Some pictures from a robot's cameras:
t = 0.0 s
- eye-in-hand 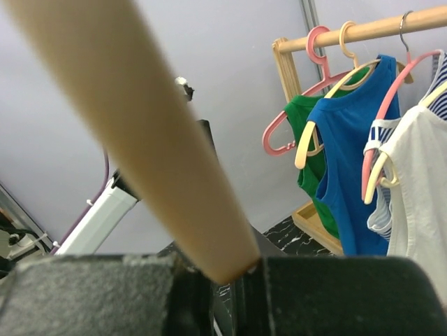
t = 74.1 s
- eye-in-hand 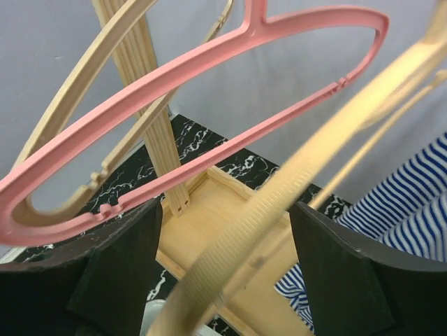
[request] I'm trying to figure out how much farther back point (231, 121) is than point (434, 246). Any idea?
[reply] about 45.4 centimeters
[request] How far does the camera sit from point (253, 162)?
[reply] about 71.0 centimeters
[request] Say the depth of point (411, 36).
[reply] about 34.5 centimeters
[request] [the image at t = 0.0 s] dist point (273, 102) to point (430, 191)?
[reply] about 61.4 centimeters
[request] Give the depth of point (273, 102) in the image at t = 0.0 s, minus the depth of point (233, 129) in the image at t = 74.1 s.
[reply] 21.7 centimeters
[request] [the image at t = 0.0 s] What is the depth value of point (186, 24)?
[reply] about 76.8 centimeters
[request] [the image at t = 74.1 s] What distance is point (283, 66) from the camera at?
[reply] about 49.0 centimeters
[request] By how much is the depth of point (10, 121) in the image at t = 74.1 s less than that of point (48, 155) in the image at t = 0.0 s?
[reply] 23.1 centimeters
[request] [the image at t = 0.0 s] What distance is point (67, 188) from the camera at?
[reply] about 77.6 centimeters
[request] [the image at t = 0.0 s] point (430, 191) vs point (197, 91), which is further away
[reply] point (197, 91)
